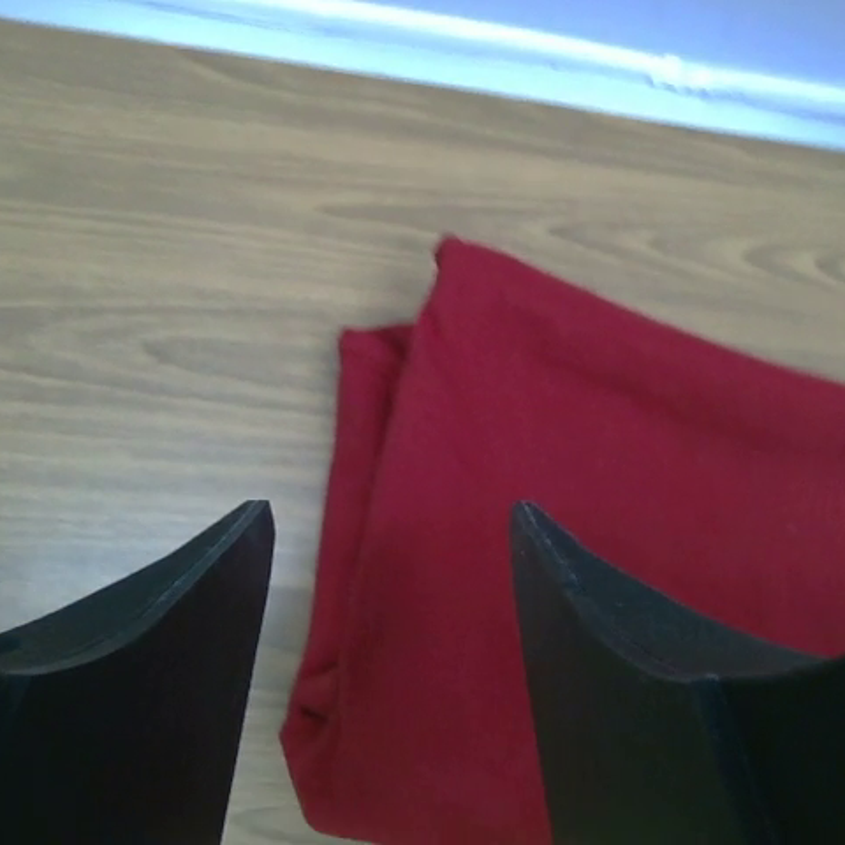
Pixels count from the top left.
(1) In the photo, does the red cloth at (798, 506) appear to the left of the hand?
Solution: Nope.
(2) What's the approach distance from the fingertips to the red cloth? Tell me briefly.
Solution: Around 73 millimetres forward.
